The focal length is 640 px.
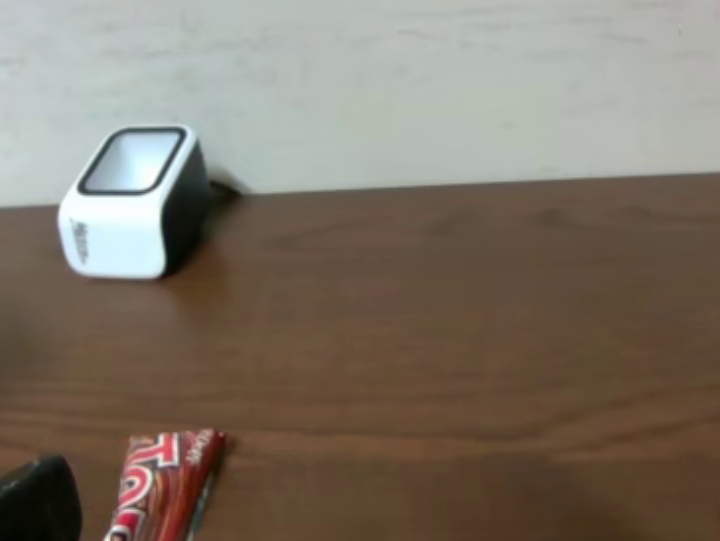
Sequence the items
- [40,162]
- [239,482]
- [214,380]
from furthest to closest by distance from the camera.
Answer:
[40,162]
[214,380]
[239,482]

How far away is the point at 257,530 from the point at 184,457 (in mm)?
50

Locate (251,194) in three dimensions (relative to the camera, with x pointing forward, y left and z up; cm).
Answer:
(62.6, 10.4, 7.3)

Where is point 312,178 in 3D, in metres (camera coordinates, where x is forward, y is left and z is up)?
(0.616, 0.044, 0.087)

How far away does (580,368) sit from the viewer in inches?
14.09

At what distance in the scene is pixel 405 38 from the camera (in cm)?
54.1

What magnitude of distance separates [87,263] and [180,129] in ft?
0.427

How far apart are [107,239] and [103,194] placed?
0.034 meters

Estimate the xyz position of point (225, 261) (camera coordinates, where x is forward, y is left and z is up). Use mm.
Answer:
(510, 105, 7)

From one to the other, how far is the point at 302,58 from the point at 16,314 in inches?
12.04

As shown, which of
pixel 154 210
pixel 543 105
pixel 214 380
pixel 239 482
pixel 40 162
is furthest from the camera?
pixel 40 162

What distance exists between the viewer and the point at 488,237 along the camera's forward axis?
500mm

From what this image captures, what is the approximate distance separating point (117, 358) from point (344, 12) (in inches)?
12.94

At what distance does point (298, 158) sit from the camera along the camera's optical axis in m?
0.607

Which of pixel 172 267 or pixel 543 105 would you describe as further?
pixel 543 105

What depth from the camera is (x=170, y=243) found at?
48.6cm

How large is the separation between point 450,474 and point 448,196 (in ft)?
1.046

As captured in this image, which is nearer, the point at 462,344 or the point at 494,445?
the point at 494,445

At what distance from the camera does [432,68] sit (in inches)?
21.68

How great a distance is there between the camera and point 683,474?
28.7 centimetres

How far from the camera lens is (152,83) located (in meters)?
0.587

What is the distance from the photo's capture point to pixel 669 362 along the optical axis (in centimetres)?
35.3

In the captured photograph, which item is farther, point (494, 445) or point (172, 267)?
point (172, 267)
